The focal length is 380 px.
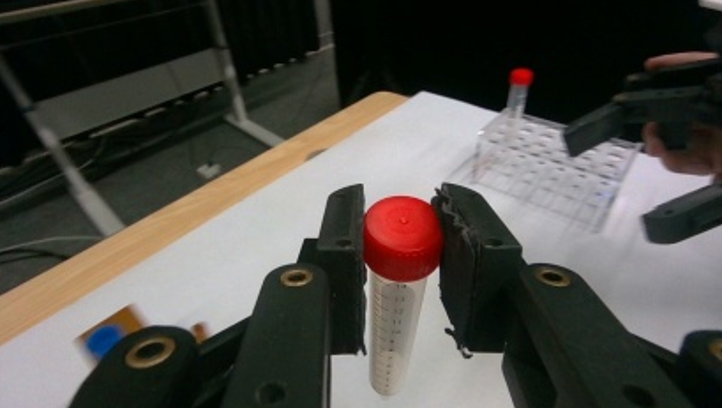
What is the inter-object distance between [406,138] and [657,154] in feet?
1.148

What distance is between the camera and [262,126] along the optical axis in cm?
193.8

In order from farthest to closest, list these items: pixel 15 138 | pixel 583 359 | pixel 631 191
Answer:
pixel 15 138
pixel 631 191
pixel 583 359

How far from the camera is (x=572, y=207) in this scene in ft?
1.429

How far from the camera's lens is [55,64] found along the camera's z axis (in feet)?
4.640

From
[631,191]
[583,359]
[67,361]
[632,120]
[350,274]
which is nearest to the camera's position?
[583,359]

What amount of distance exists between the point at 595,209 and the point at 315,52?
255.3cm

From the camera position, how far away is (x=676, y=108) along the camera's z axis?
24.0 centimetres

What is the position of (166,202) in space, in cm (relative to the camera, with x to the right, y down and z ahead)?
(-75.4, -0.7, 149.4)

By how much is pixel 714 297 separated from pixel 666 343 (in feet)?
0.265

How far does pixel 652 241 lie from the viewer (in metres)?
0.201

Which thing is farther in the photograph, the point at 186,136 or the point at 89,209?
the point at 186,136

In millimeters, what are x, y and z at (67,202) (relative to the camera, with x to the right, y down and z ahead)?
(-1177, -7, 1542)

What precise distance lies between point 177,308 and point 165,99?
5.170 ft

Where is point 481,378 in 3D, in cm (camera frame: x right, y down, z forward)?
(9.4, 13.6, 29.6)

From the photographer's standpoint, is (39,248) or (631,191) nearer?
(631,191)

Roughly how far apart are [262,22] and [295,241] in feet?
7.341

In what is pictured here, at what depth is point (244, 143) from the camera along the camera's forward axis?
1.795 m

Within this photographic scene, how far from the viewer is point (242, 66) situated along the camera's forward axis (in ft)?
7.607

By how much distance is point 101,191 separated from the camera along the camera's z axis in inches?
62.12

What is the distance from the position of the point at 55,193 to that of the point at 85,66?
1.782 feet

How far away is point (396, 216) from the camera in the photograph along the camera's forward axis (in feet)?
0.318
